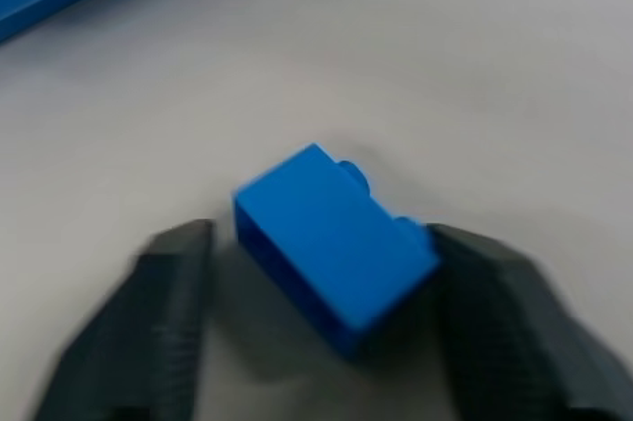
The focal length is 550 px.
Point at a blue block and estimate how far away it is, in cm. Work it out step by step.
Pixel: (345, 261)
Edges: (266, 174), (397, 306)
Size in the image = sqrt((397 - 266)**2 + (306 - 174)**2) = 186 px
Physical size ~ 3.3 cm
Depth = focal length * physical size / size in the image = 550 * 3.3 / 186 = 9.8 cm
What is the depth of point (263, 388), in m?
0.096
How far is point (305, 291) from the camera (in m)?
0.094
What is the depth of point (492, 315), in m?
0.077
